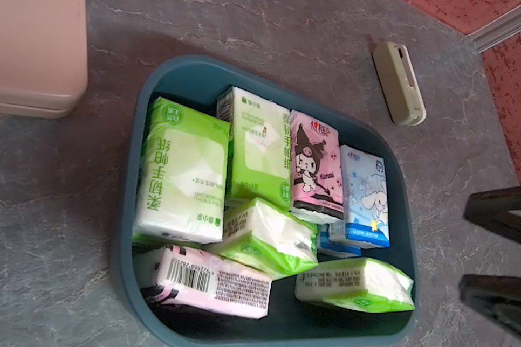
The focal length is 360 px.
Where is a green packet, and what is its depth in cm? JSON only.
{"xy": [270, 241], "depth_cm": 21.0}
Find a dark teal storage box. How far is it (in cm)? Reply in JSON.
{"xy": [191, 80], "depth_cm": 24.0}
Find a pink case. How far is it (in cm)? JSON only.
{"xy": [15, 50], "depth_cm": 20.4}
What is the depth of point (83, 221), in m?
0.226
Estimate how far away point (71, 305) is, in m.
0.210
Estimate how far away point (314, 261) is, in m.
0.224
